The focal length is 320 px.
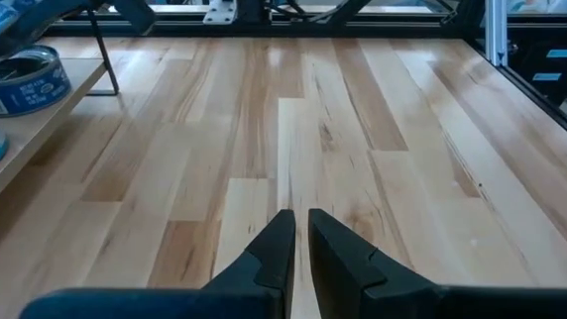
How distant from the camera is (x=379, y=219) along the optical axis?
0.854 ft

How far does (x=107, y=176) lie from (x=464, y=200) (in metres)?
0.319

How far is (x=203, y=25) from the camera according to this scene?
0.559 m

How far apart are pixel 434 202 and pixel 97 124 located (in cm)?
35.5

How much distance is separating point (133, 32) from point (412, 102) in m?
0.466

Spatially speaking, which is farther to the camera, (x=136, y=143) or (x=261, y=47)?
(x=261, y=47)

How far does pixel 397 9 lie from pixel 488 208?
0.503m

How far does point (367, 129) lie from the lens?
0.358 m

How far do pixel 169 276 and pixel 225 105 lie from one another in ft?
0.743

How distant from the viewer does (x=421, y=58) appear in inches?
19.88

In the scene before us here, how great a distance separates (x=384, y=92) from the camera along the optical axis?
1.387ft

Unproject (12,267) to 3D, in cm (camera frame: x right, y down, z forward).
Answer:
(-19.3, 7.7, 21.9)

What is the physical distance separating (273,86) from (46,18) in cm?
24.8

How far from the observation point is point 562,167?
31.3 centimetres

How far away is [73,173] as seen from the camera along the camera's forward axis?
29.3cm

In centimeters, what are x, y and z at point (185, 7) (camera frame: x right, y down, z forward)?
(-19.3, -30.0, 63.4)

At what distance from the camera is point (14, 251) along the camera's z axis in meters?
0.229

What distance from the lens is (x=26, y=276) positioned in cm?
21.4

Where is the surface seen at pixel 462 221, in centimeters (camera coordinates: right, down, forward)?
(14.4, 5.0, 26.0)

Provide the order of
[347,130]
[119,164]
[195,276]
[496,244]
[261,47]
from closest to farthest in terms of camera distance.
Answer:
[195,276] < [496,244] < [119,164] < [347,130] < [261,47]

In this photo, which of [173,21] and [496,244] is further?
[173,21]

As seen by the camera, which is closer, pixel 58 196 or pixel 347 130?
pixel 58 196

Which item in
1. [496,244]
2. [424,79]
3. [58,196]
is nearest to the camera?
[496,244]
